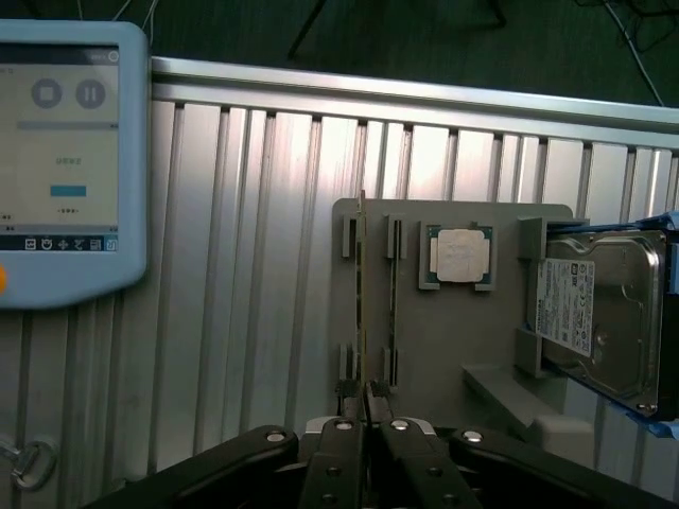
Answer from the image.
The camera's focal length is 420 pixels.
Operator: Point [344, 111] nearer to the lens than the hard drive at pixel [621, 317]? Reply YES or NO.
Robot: NO
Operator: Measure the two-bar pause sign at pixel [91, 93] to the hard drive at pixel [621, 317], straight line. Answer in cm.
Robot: 40.6 cm
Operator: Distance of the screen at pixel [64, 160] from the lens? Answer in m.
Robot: 0.329 m
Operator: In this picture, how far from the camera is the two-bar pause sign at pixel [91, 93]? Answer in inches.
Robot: 13.0 in
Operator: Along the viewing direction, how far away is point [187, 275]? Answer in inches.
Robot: 14.3 in
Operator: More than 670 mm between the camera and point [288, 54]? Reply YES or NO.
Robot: YES
